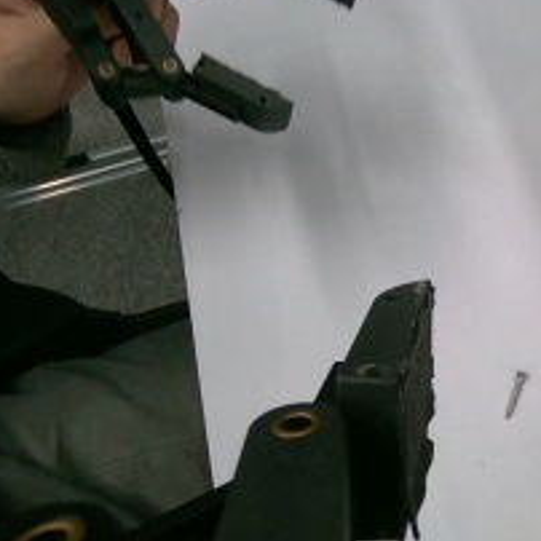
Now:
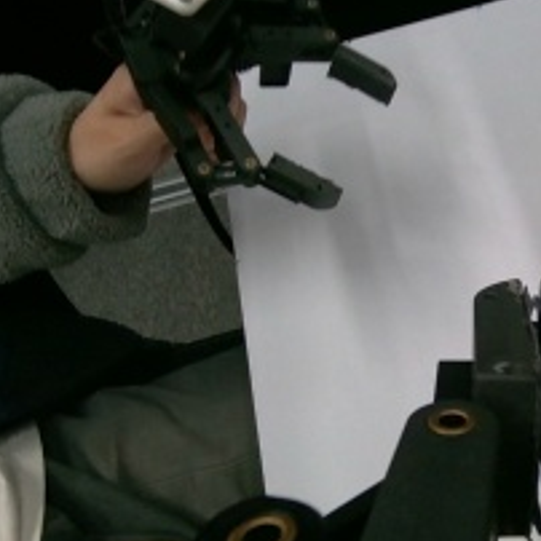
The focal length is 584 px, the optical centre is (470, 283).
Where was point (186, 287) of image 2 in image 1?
[150, 258]
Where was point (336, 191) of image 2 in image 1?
[284, 106]
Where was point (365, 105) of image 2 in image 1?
[327, 23]
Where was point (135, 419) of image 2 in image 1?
[69, 397]
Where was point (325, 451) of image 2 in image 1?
hidden
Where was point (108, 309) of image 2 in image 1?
[67, 283]
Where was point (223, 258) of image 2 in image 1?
hidden
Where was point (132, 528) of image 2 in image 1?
hidden
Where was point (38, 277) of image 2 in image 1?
out of view
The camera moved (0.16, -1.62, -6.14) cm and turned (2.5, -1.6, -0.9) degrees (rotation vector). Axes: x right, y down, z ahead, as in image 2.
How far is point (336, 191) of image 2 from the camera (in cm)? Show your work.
In image 1: (284, 106)
Lens distortion: small
With the camera's turn undone = (284, 106) rotated by (-2.5, 1.6, 0.9) degrees = (306, 132)
Shift in y = 132 - 191 = -59 px
Pixels from centre = 132 - 283 = -151 px
Depth = (focal length × move down - pixels from centre × move ahead) / shift = (584 × (-1.62) - (-151) × (-6.14)) / (-59) = (-946.08 - 927.14) / (-59) = -1873.22 / (-59) = 31.7 cm
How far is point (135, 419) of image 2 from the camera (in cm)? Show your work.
In image 1: (69, 397)
Lens distortion: small
With the camera's turn undone = (69, 397) rotated by (-2.5, 1.6, 0.9) degrees = (87, 415)
Shift in x = 87 - 135 = -48 px
Pixels from centre = 87 - 470 = -383 px
Depth = (focal length × move right - pixels from centre × move ahead) / shift = (584 × 0.16 - (-383) × (-6.14)) / (-48) = (93.44 - 2351.62) / (-48) = -2258.18 / (-48) = 47.0 cm
